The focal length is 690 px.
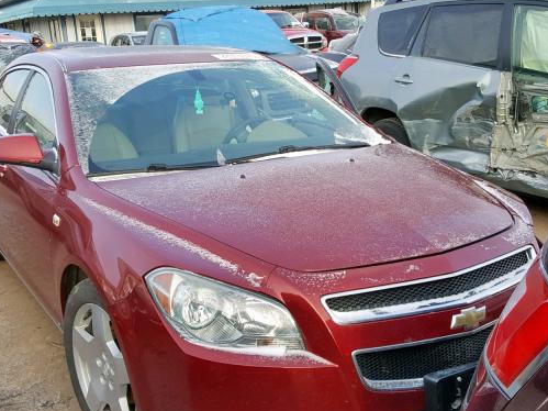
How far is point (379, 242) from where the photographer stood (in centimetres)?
239

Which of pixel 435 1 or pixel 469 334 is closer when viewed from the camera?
pixel 469 334

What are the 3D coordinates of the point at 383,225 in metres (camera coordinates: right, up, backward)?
(0.40, -0.07, -2.51)

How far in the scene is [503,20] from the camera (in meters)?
5.53

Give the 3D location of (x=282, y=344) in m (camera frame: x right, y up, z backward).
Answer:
(0.03, -0.44, -2.18)

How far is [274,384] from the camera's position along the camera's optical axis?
84.3 inches

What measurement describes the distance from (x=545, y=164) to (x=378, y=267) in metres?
3.51

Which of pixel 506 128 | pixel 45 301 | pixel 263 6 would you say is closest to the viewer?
pixel 45 301

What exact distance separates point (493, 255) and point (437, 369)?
0.47m

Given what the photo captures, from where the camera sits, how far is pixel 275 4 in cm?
3136

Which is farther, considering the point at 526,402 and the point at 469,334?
the point at 469,334

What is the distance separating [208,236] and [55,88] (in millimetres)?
1480

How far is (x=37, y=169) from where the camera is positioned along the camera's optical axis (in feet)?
10.9

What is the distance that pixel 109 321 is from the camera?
257cm

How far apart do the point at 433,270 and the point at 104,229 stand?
1.21 meters

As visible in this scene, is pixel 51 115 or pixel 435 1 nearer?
pixel 51 115

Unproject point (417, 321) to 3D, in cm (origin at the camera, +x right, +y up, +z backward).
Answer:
(47, -37, -223)

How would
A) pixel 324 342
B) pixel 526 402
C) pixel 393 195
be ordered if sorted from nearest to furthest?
pixel 526 402 < pixel 324 342 < pixel 393 195

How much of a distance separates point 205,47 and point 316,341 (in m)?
2.53

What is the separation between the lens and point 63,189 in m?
3.01

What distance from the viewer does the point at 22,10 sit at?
30104 millimetres

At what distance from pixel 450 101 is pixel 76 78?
335 centimetres

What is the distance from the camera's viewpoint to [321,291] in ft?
7.18
